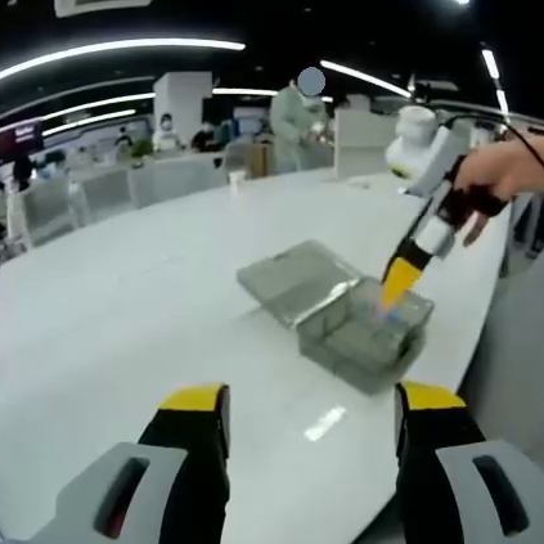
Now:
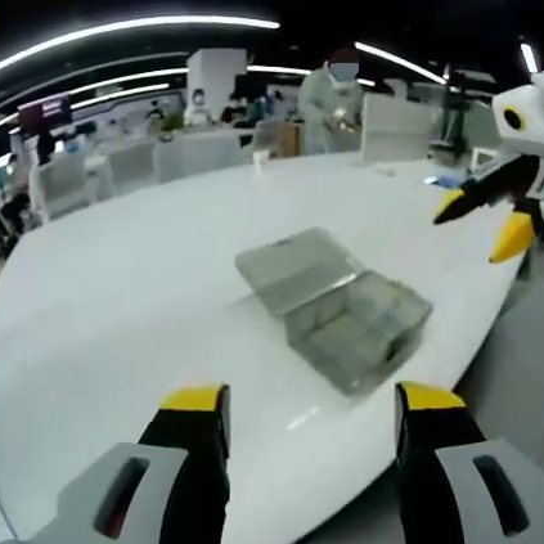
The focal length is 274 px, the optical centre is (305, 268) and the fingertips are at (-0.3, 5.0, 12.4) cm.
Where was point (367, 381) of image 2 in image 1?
[385, 379]
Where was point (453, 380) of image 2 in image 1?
[458, 376]
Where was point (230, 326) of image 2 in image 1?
[238, 340]
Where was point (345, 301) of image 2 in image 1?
[347, 308]
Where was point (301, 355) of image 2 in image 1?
[316, 362]
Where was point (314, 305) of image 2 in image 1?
[322, 313]
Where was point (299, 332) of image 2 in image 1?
[311, 340]
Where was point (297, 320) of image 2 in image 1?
[308, 329]
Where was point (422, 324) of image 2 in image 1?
[426, 321]
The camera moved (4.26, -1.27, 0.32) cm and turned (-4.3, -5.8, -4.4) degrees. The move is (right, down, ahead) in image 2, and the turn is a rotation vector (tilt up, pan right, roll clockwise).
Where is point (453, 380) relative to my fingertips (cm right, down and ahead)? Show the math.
Match in image 1: (458, 376)
Lens distortion: too large to triangulate
Depth by eye ≈ 28.3 cm
Right of the camera ≈ 18.4 cm
Down from the camera ≈ 13.9 cm
From the fingertips = (right, down, depth) - fingertips = (18.4, 13.9, 28.3) - (-0.3, 5.0, 12.4) = (18.7, 8.9, 15.9) cm
Would the fingertips close on that exact spot? no
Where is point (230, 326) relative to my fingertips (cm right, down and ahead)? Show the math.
Match in image 1: (238, 340)
Lens distortion: small
With the camera's turn undone = (238, 340) rotated by (4.3, 5.8, 4.4) degrees = (263, 313)
Disparity in x = 263 - 230 = 33 px
Pixels from centre = 263 - 305 = -42 px
Depth = (focal length * move right - pixels from centre * move ahead) / disparity = (274 * 4.26 - (-42) * 0.32) / 33 = (1167.24 - (-13.44)) / 33 = 1180.68 / 33 = 35.8 cm
Right of the camera ≈ -10.1 cm
Down from the camera ≈ 7.9 cm
From the fingertips = (right, down, depth) - fingertips = (-10.1, 7.9, 35.8) - (-0.3, 5.0, 12.4) = (-9.8, 2.9, 23.4) cm
Would the fingertips close on that exact spot? no
